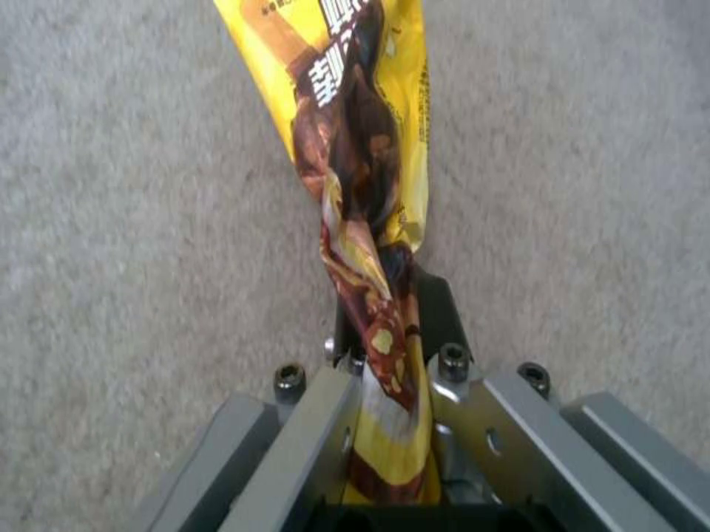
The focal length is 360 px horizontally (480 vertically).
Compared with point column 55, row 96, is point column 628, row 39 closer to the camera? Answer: No.
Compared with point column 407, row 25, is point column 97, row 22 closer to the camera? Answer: No.
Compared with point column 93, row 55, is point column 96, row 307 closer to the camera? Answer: Yes.
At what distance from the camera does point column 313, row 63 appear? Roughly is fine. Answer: 11 cm.
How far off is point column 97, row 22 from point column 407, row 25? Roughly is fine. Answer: 14 cm.
